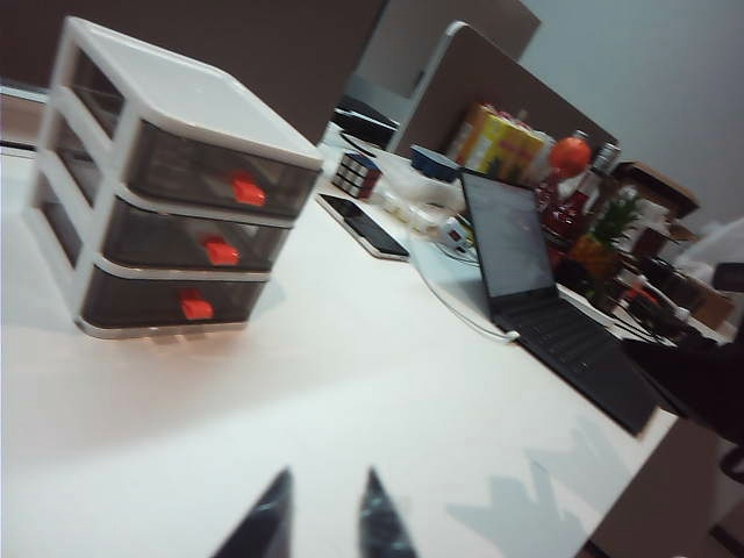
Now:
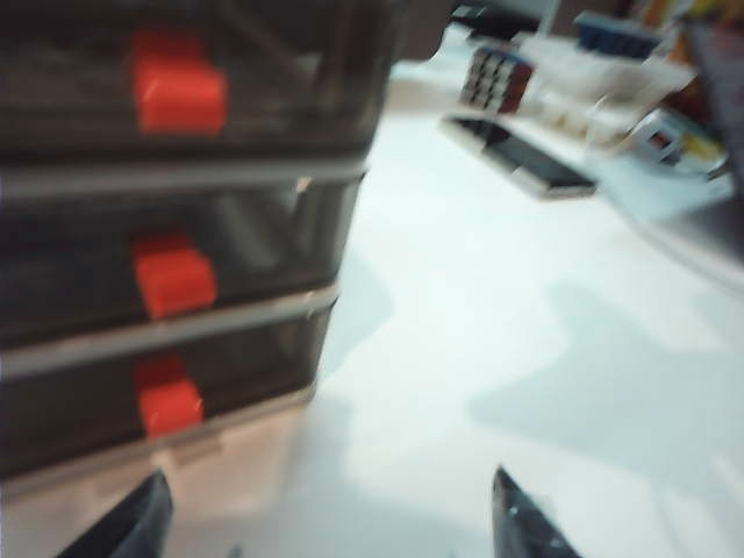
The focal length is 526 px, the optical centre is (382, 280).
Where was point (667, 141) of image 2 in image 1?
[460, 237]
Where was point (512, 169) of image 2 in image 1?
[358, 236]
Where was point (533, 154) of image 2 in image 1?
[374, 228]
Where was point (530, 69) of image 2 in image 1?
[380, 172]
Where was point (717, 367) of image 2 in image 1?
[445, 352]
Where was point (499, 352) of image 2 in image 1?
[337, 327]
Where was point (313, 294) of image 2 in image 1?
[261, 273]
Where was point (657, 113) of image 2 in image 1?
[454, 218]
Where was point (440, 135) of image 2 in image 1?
[317, 204]
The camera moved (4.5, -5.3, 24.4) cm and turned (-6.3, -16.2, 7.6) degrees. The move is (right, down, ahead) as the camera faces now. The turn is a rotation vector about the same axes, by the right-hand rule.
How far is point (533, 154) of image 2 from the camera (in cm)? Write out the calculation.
In image 1: (374, 228)
Lens distortion: small
Corrected for the turn = (374, 228) rotated by (6.3, 16.2, -7.6) degrees = (516, 157)
Disparity in x = 516 - 533 = -17 px
Pixels from centre = 516 - 382 = 134 px
Depth = (focal length * move right - pixels from centre * move ahead) / disparity = (526 * 4.5 - 134 * 24.4) / (-17) = (2367 - 3269.6) / (-17) = -902.6 / (-17) = 53.1 cm
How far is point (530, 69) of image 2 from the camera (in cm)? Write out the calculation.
In image 1: (380, 172)
Lens distortion: small
Corrected for the turn = (380, 172) rotated by (6.3, 16.2, -7.6) degrees = (515, 96)
Disparity in y = 96 - 69 = 27 px
Pixels from centre = 96 - 280 = -184 px
Depth = (focal length * move down - pixels from centre * move ahead) / disparity = (526 * (-5.3) - (-184) * 24.4) / 27 = (-2787.8 - (-4489.6)) / 27 = 1701.8 / 27 = 63.0 cm
